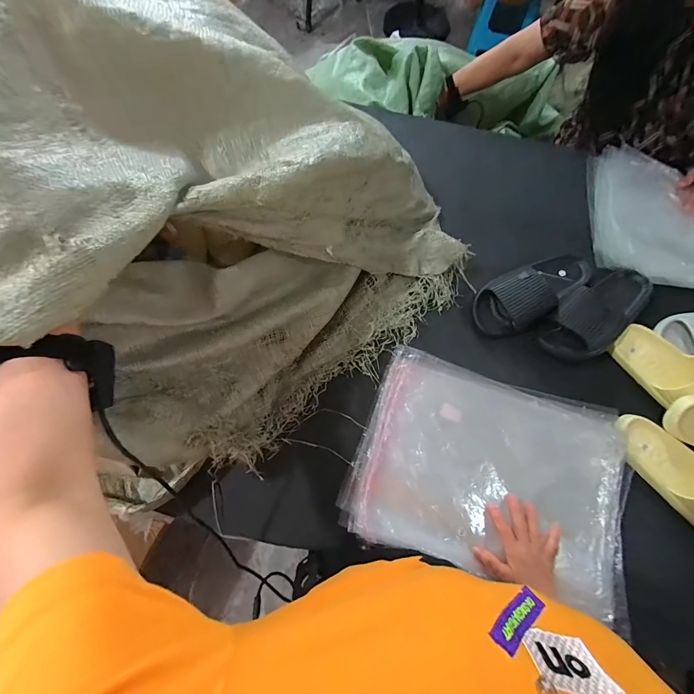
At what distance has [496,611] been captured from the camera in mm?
215

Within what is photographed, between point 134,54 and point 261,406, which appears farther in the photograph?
point 261,406

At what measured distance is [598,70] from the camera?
104.6 cm

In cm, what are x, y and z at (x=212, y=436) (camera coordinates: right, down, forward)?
(-18.4, 12.2, 45.8)

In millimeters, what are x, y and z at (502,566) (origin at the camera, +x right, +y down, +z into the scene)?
(237, 336, 512)

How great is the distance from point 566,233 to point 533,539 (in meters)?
0.676

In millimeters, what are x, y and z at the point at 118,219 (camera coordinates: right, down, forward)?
(-210, -117, 309)

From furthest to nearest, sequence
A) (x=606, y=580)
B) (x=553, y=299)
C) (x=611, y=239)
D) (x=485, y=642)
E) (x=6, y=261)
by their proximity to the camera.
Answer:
1. (x=611, y=239)
2. (x=553, y=299)
3. (x=606, y=580)
4. (x=6, y=261)
5. (x=485, y=642)

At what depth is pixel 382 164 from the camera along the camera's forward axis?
56.8cm

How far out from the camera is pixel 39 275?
0.264m

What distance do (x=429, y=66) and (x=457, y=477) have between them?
1125 mm

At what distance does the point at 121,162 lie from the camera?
34.1 cm

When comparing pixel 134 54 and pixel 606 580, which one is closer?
pixel 134 54

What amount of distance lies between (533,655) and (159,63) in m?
0.631

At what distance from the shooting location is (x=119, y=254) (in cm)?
31.6

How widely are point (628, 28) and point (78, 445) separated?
1524mm

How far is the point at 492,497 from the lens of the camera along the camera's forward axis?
55.1 cm

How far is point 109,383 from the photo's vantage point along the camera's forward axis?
0.349 metres

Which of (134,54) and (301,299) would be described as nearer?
(134,54)

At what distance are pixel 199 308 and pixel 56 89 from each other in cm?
25.1

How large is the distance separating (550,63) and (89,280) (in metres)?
1.658

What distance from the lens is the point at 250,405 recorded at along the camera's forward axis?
57.4 cm

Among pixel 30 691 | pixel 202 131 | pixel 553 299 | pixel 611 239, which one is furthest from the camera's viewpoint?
pixel 611 239
